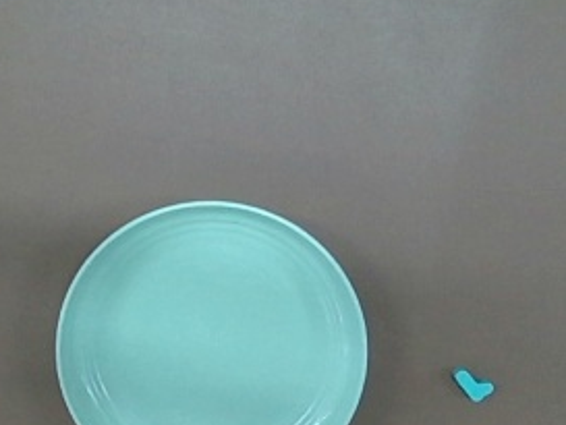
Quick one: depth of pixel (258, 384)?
~53 centimeters
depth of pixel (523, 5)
~52 centimeters
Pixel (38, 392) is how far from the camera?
~53 centimeters
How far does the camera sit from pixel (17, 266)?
~51 centimeters
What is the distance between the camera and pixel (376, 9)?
~51 centimeters
